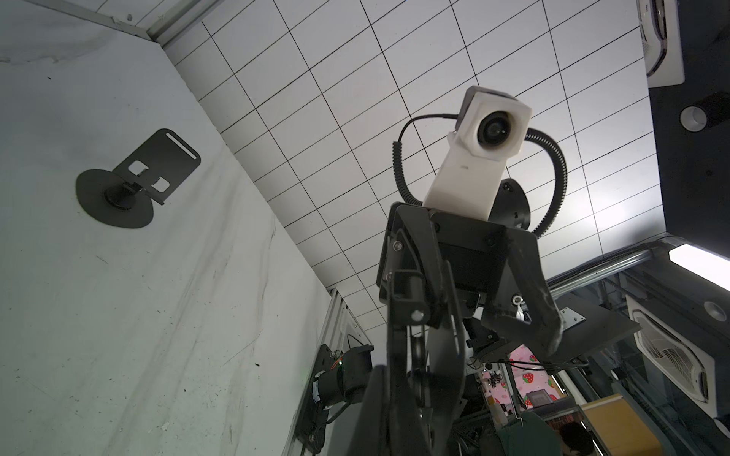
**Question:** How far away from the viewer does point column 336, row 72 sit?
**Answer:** 23.7 inches

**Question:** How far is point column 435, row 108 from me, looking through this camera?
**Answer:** 24.4 inches

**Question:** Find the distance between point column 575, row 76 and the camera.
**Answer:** 23.0 inches

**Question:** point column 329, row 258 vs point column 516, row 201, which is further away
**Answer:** point column 329, row 258

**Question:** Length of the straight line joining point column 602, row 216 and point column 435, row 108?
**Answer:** 21.0 inches

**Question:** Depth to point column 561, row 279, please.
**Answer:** 29.6 inches

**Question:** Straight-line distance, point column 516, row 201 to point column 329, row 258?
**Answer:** 23.7 inches

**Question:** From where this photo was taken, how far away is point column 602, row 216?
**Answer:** 27.3 inches

